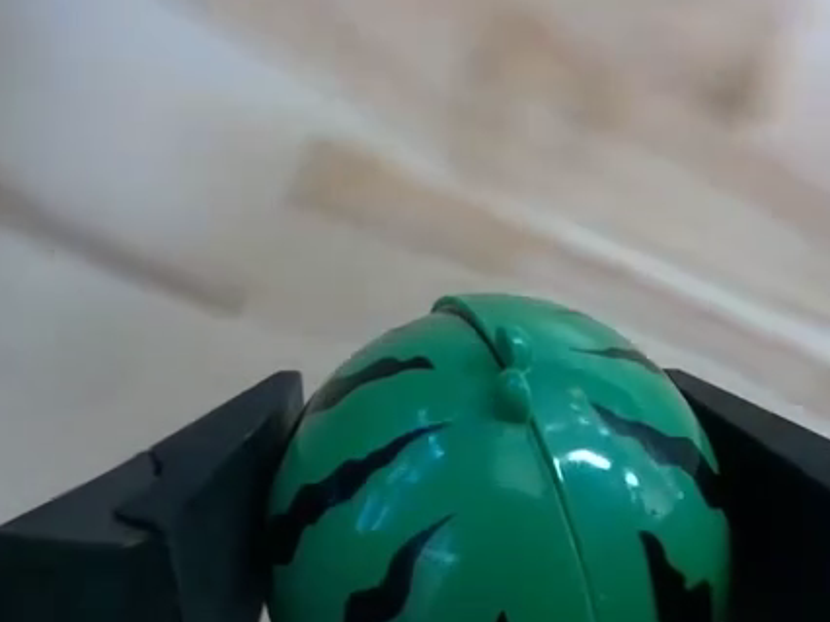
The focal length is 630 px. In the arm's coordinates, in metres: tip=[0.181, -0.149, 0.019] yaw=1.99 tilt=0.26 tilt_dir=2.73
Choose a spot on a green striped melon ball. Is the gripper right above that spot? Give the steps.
Green striped melon ball: at (497, 474)
Going straight down, the gripper lands at: (492, 405)
Error right in the picture ≈ -0.012 m
Error up in the picture ≈ 0.009 m (measured parallel to the ground, though from here the point appears below the landing spot)
Picture right, in the arm's axes = (cos(yaw), sin(yaw)) = (cos(1.99), sin(1.99)) = (-0.407, 0.913)
Picture up, in the arm's axes = (-sin(yaw), cos(yaw)) = (-0.913, -0.407)
Move = error right * picture right + error up * picture up = -0.012 * (-0.407, 0.913) + 0.009 * (-0.913, -0.407) = (-0.003, -0.015) m
Target = tip + move = (0.181, -0.149) + (-0.003, -0.015) = (0.178, -0.164) m
Length of the move = sqrt((-0.003)^2 + (-0.015)^2) = 0.015 m
Lined up (within 0.02 m)? 0.015 < 0.02, so yes
